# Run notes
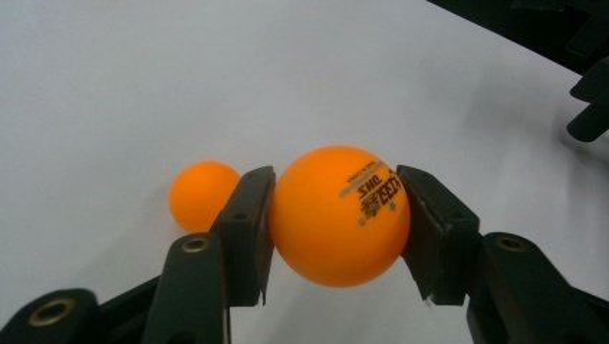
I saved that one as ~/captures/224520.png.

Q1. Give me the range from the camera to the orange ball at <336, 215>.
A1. ~6.5 cm

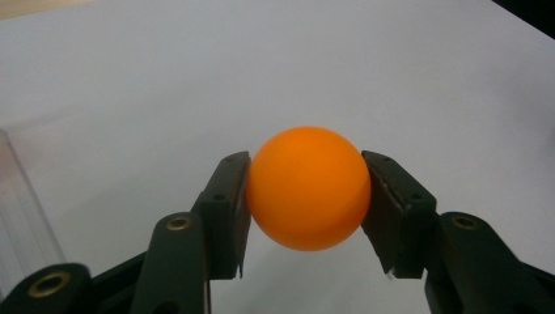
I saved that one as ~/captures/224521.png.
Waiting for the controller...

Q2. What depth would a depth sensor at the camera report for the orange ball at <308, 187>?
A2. ~6.9 cm

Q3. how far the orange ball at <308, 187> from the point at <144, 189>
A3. ~15.0 cm

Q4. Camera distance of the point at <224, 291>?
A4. ~16.4 cm

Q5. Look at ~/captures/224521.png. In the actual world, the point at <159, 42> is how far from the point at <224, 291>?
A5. ~21.3 cm

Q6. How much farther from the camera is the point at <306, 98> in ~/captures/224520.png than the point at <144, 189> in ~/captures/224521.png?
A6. 7.3 cm

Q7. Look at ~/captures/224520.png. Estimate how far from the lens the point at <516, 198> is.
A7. ~24.4 cm

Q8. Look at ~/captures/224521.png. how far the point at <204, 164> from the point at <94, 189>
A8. ~7.0 cm

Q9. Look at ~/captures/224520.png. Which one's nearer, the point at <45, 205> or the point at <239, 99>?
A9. The point at <45, 205>

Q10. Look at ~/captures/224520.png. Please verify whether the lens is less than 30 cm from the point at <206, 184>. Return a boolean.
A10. True

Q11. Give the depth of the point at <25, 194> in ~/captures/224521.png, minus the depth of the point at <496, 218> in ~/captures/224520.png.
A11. -5.9 cm

